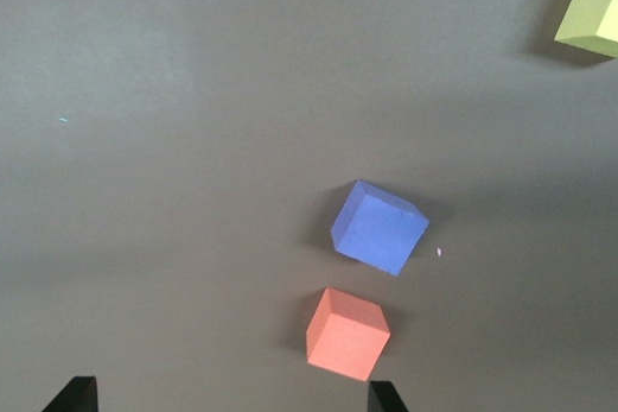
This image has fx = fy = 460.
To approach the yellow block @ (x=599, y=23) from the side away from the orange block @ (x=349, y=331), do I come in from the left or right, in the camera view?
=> Right.
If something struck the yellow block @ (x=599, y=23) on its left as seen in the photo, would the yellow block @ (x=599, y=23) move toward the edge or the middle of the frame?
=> The edge.
